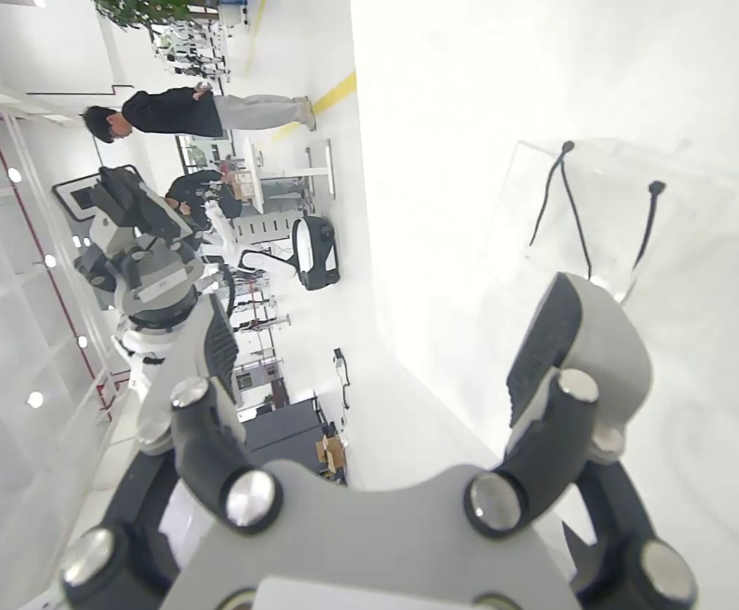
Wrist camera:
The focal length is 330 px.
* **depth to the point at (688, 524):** 19 centimetres
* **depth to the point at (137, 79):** 493 centimetres
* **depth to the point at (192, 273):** 29 centimetres
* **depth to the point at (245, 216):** 311 centimetres
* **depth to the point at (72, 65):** 469 centimetres
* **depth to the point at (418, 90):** 32 centimetres
